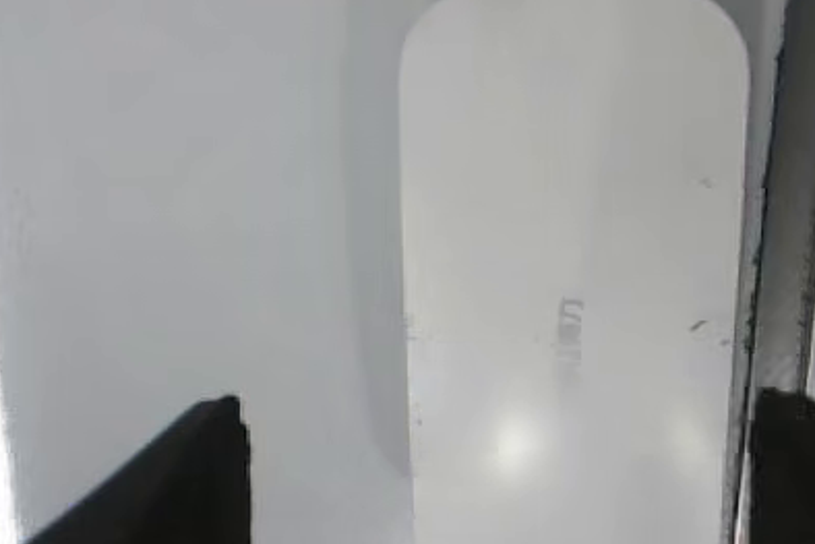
right of the claw: the eraser at 576,298? Answer yes or no.
Answer: yes
Where along the depth axis is the eraser at 576,298, counting from the camera? Reply in plain English.
Answer: Somewhere near 19.1 cm.
